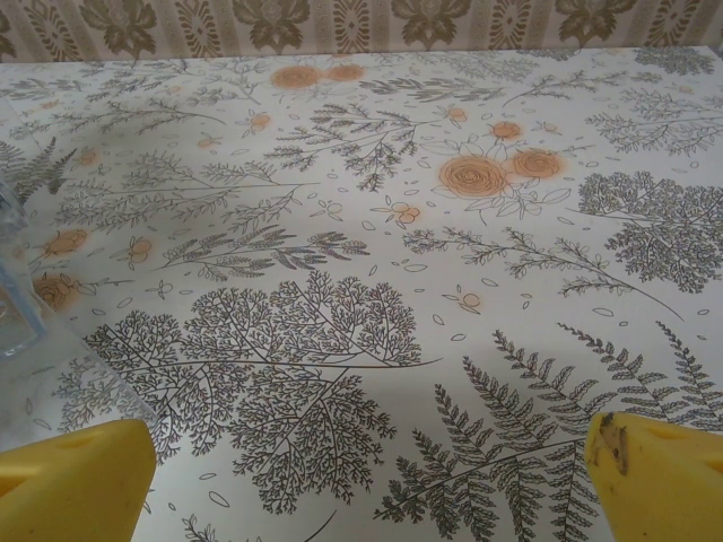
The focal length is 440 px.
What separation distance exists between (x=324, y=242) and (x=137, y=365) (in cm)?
10.5

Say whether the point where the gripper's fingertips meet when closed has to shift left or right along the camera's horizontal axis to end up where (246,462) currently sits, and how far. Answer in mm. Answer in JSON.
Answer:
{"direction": "left", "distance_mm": 45}

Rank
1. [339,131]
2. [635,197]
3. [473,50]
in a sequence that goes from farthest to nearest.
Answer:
[473,50] > [339,131] > [635,197]

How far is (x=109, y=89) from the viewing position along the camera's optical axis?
35.4 cm

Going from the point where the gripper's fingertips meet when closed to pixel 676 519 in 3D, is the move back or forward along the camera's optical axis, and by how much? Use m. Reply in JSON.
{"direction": "back", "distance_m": 0.024}

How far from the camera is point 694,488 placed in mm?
65

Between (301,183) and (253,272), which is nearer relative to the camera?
(253,272)

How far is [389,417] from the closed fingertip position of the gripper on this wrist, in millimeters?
81

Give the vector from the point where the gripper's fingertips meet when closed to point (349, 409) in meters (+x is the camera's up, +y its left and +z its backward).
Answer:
(-0.019, 0.007, -0.081)

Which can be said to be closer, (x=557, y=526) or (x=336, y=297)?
(x=557, y=526)

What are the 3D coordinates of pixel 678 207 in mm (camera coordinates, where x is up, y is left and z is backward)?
(35, -172, -240)

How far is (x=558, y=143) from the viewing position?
0.28 m

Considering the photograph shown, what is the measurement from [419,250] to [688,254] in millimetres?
134

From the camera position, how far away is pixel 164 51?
0.42m

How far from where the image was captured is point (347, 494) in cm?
15.4

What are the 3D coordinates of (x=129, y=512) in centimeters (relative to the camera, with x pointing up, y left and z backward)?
(-4.7, 4.6, -8.6)

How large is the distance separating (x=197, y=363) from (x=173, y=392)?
0.01 m

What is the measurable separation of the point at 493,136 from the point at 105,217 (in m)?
0.24

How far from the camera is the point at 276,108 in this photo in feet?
1.06

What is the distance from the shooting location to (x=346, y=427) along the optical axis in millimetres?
169

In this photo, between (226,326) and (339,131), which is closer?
(226,326)

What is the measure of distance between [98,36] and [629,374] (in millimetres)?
500

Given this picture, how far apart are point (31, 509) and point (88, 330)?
16.4 cm

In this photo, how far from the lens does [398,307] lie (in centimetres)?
20.4

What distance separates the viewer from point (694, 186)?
250 mm

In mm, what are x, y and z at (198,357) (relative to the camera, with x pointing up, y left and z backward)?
(-38, 73, -192)

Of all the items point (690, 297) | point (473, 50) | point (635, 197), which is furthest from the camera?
point (473, 50)
